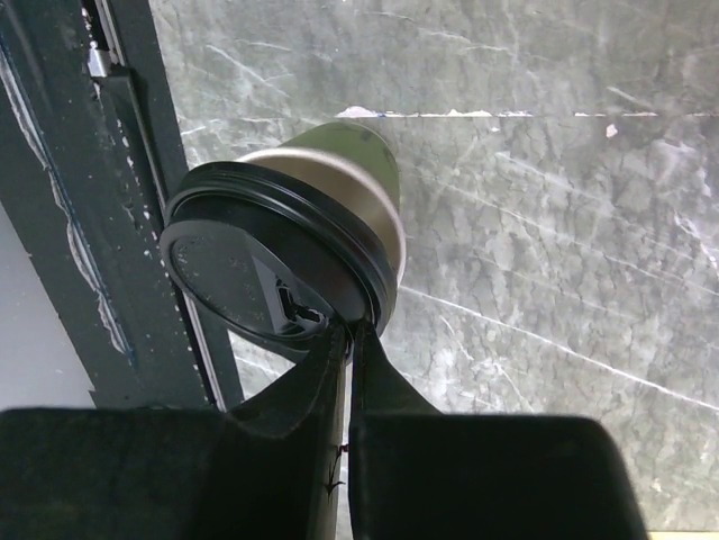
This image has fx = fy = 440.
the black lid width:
83 mm
